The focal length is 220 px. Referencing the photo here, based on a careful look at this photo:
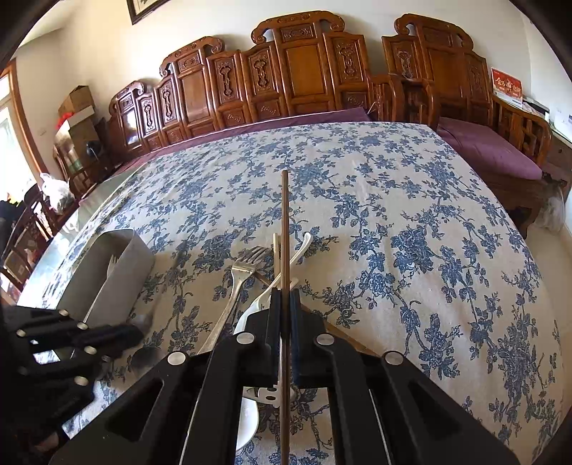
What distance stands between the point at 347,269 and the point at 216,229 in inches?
7.19

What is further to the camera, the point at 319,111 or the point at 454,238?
the point at 319,111

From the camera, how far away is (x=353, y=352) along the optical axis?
0.07 meters

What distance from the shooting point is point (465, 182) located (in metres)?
0.27

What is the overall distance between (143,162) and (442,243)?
5.225 ft

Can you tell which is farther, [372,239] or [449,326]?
[372,239]

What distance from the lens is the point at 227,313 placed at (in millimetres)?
199

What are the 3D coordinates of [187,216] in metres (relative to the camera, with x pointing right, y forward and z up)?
(-0.161, 0.338, 0.041)

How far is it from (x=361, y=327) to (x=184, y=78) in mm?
1613

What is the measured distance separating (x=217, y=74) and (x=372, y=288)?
4.682 feet

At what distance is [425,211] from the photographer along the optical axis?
0.24 meters

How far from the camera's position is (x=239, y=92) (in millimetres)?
1060

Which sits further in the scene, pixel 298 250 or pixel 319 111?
pixel 319 111

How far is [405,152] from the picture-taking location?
35.7 centimetres

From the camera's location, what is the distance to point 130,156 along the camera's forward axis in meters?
1.46

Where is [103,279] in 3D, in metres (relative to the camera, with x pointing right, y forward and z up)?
(-0.302, 0.270, -0.064)

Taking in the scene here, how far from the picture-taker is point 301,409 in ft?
0.42
